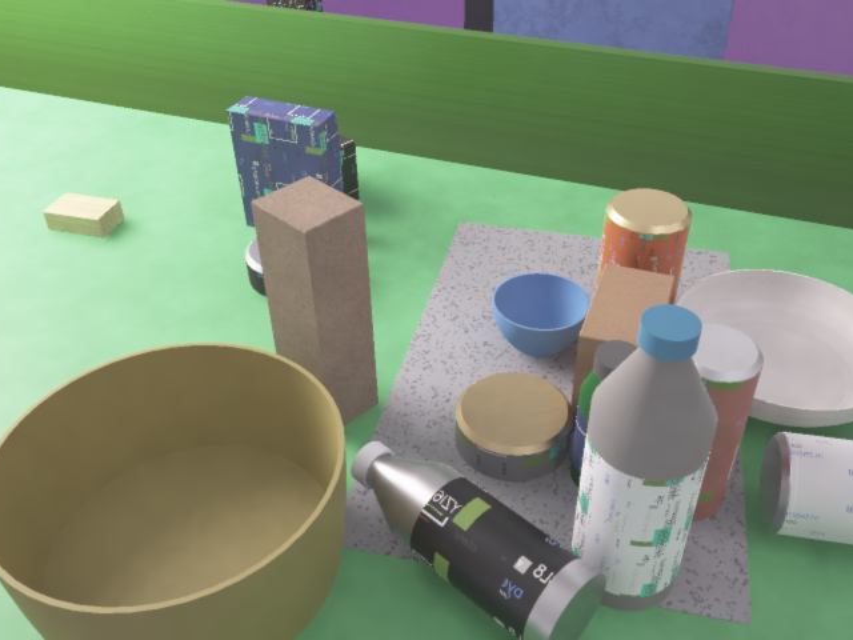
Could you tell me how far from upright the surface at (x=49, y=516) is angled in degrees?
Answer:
8
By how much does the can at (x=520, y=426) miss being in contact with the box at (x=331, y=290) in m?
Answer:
0.07
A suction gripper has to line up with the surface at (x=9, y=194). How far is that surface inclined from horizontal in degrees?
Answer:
0
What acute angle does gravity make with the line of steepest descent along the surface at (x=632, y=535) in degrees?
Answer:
0
